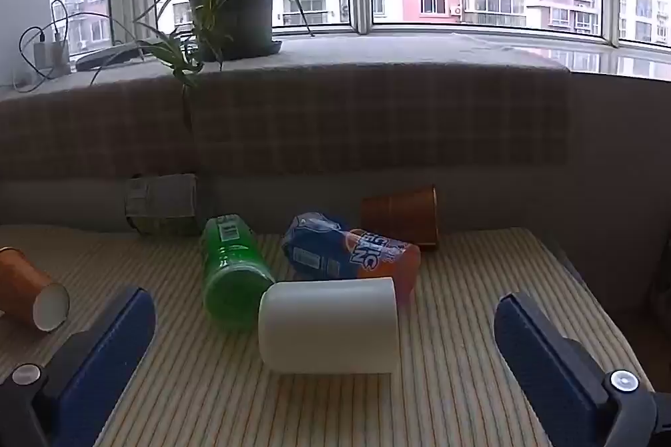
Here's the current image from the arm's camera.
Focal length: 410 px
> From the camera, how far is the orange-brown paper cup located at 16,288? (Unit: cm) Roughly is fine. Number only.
30
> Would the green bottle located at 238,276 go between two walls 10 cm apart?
Yes
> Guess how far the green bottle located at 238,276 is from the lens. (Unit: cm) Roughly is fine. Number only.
32
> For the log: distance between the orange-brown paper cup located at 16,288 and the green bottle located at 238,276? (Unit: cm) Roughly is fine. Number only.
22
